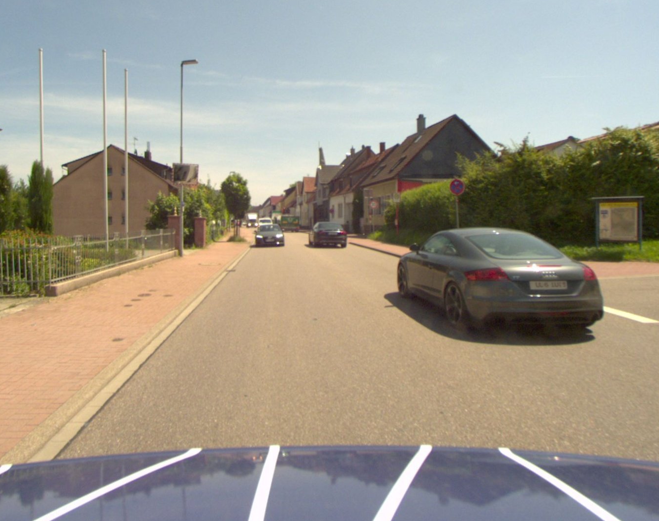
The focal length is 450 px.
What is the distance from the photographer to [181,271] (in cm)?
1371

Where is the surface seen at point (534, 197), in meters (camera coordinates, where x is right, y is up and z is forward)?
(7.00, 2.26, 16.43)

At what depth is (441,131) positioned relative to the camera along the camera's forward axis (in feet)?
116

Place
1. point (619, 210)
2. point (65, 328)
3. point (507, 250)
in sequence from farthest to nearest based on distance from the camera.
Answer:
1. point (619, 210)
2. point (65, 328)
3. point (507, 250)

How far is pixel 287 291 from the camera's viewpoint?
34.6ft

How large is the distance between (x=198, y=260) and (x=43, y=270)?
30.6ft

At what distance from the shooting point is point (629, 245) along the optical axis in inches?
559

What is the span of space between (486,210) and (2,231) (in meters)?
15.8

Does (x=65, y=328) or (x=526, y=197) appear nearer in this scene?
(x=65, y=328)

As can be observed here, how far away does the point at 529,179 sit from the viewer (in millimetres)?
16717

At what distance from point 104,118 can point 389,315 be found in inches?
439

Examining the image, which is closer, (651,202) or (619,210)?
(619,210)

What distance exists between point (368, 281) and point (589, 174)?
29.5 feet

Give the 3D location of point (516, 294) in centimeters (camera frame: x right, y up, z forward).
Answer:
(190, -33, 497)

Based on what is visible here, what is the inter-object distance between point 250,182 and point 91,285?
24.2 metres

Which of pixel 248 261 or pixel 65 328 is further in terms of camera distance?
pixel 248 261

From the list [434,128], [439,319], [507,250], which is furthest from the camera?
[434,128]

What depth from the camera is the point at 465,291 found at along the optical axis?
594 centimetres

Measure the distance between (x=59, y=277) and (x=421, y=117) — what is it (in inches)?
1444

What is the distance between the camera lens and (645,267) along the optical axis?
13092mm

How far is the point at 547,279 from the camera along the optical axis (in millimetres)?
5136

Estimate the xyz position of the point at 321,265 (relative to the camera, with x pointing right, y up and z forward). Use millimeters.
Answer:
(-336, -150, 15897)

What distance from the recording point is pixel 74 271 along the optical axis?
10.1m
